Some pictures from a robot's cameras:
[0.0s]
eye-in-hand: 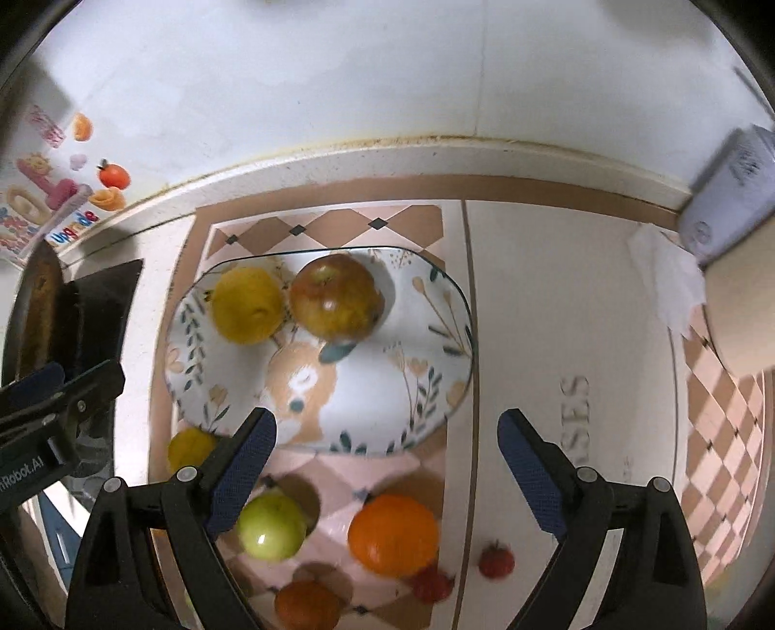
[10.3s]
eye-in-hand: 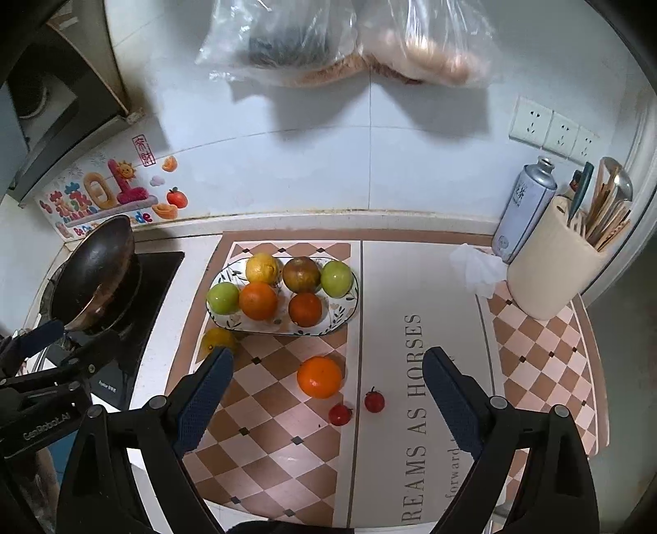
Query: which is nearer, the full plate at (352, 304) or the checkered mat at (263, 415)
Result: checkered mat
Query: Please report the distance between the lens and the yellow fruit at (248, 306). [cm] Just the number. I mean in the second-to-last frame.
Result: 19.7
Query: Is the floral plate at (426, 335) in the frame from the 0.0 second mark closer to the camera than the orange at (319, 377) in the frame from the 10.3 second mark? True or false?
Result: True.
